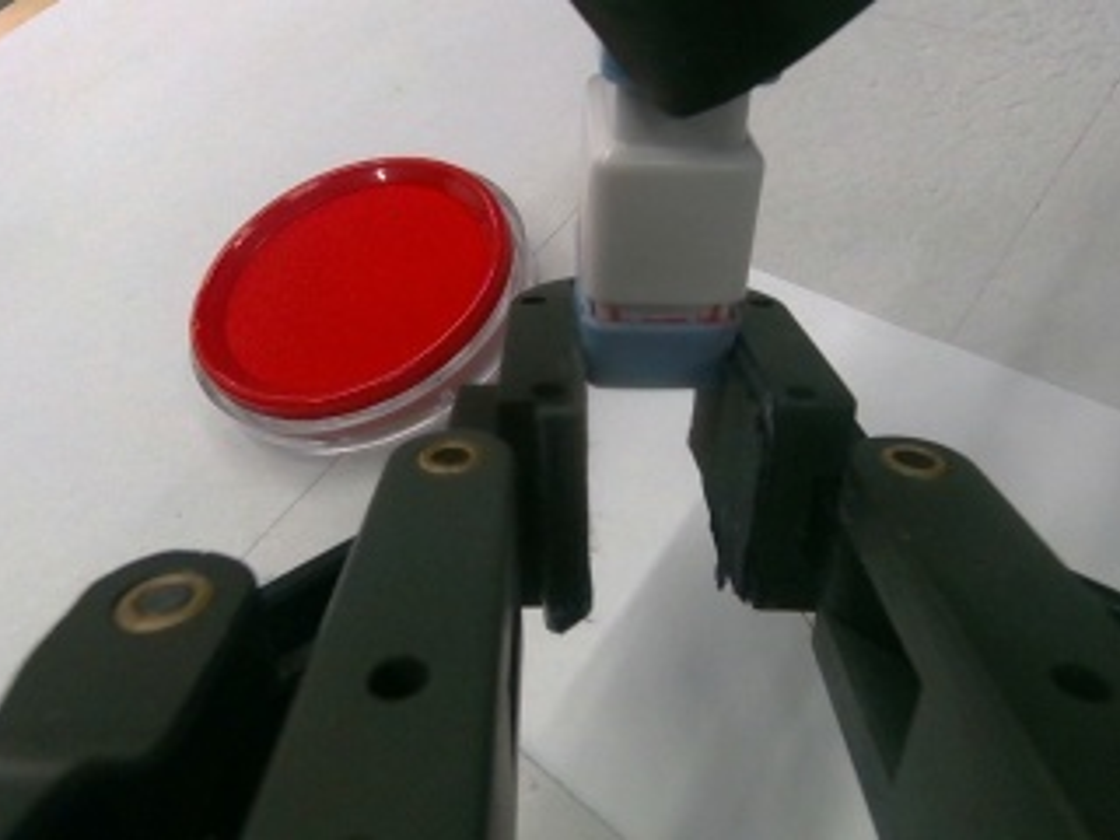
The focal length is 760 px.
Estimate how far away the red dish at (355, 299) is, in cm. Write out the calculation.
Real size ≈ 7.7 cm
Edges: (230, 410), (501, 189)
Size in pixels = sqrt((501 - 230)^2 + (410 - 189)^2) = 350 px
Distance from the camera = focal length * real size / size in pixels = 760 * 7.7 / 350 = 16.7 cm
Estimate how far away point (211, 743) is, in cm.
5.2
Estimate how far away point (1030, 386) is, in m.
0.139
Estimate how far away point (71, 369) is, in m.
0.195
